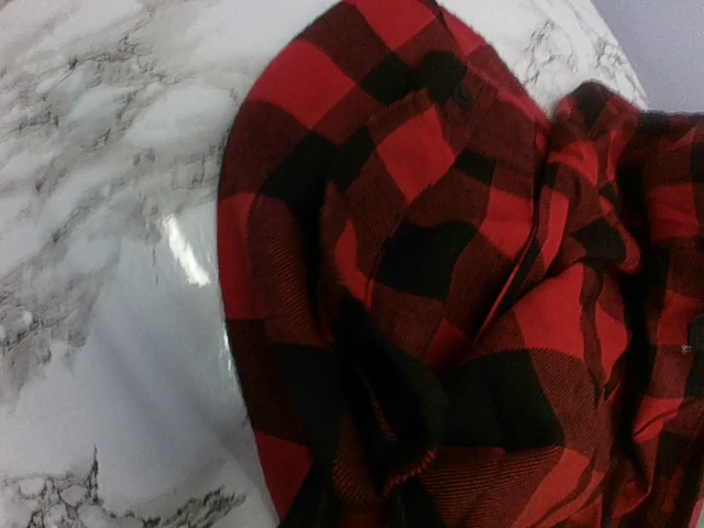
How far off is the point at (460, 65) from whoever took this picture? Approximately 6.3 inches.
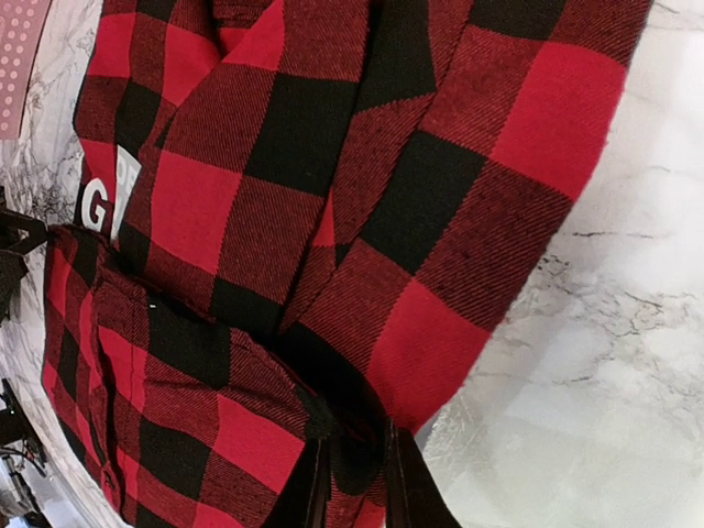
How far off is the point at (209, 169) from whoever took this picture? Approximately 5.0 inches.
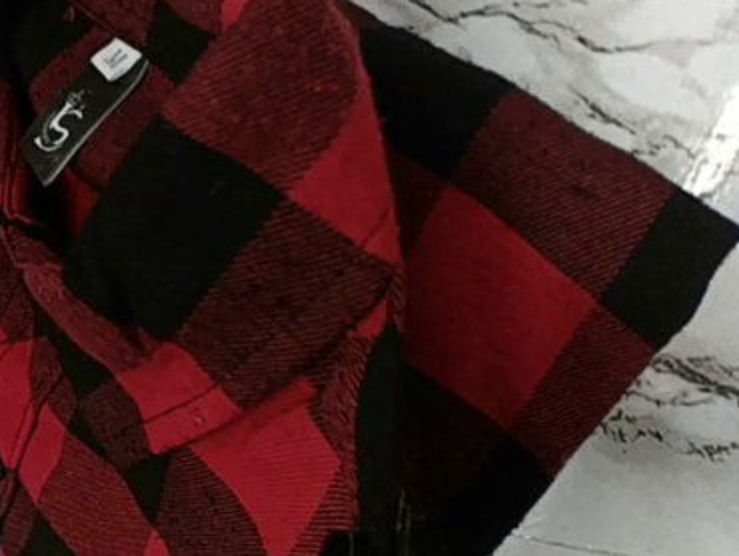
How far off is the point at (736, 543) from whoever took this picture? Approximately 5.5 inches.
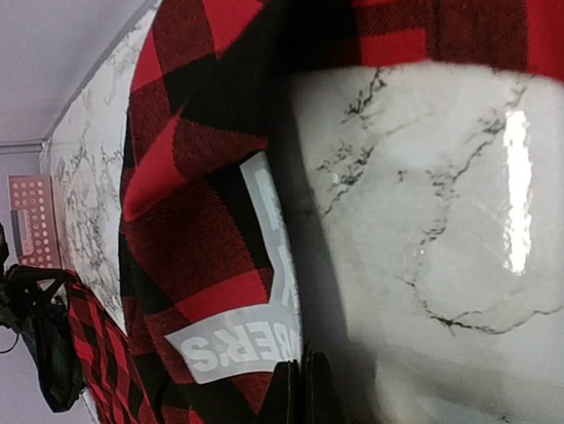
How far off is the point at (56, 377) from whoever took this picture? Approximately 20.7 inches.
